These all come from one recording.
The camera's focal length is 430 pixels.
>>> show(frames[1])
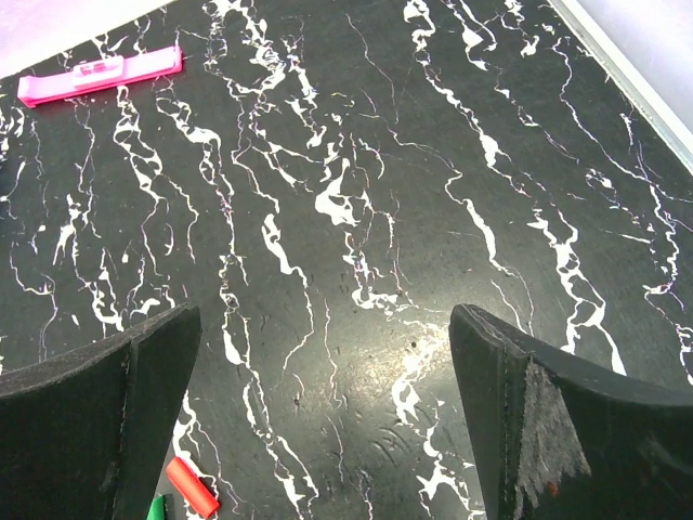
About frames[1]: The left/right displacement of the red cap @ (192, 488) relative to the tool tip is 9.0 centimeters to the left.
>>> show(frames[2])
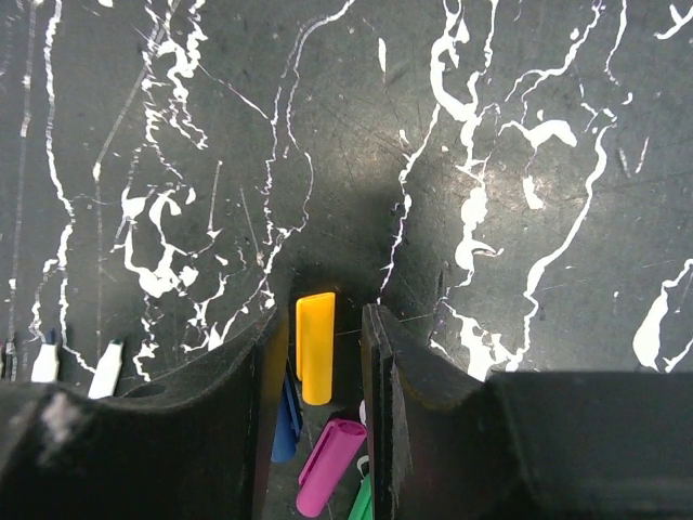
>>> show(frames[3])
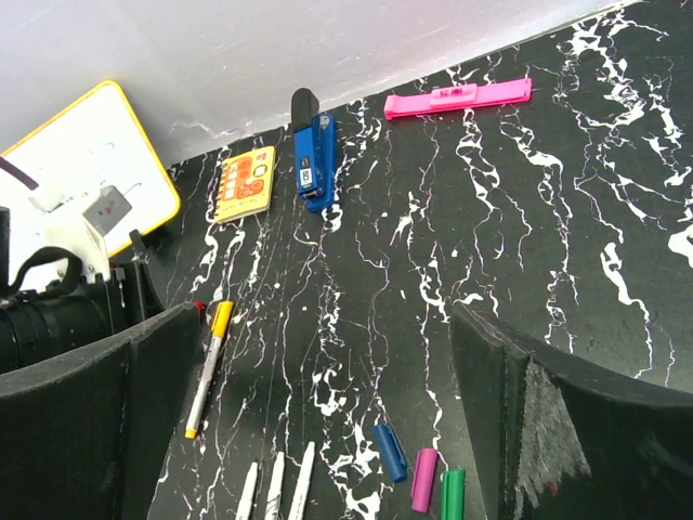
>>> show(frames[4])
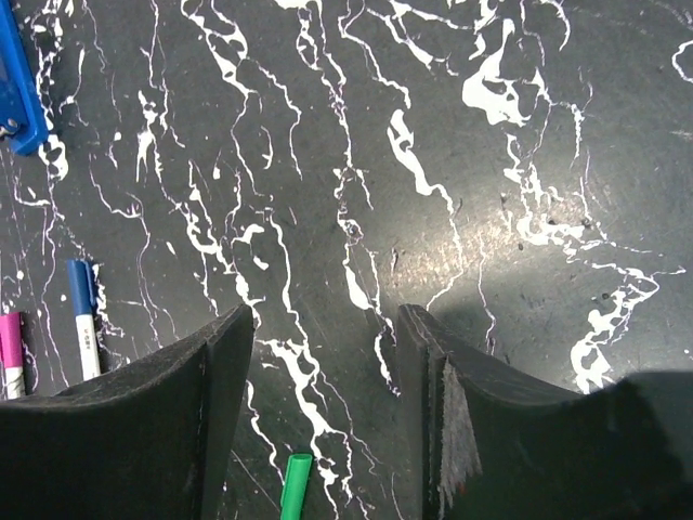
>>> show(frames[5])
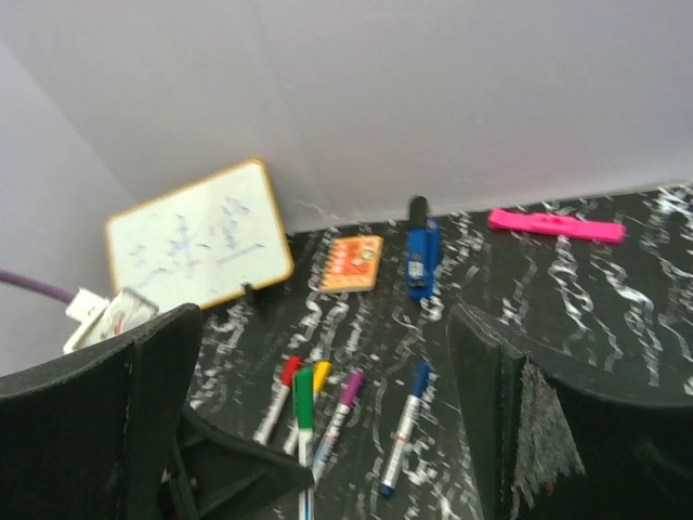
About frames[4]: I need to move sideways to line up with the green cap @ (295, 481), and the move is 2.2 centimeters to the left.
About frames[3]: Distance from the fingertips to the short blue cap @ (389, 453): 21.3 centimeters.
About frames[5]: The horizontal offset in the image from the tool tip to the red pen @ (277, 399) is 7.3 centimeters to the left.
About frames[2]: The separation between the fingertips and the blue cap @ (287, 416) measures 4.6 centimeters.
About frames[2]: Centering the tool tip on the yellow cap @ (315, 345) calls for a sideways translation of 0.3 centimeters to the left.
